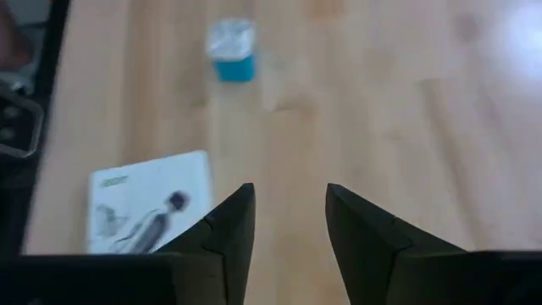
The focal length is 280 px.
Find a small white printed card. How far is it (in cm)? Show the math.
Pixel: (151, 195)
Endpoints: (88, 219), (211, 193)
Apparent size = sqrt((211 - 88)^2 + (219 - 193)^2) = 126 px
Actual size ≈ 9.0 cm
Distance = focal length * actual size / apparent size = 280 * 9.0 / 126 = 20.0 cm
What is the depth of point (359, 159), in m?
0.217
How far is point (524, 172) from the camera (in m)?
0.207
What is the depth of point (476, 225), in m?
0.196
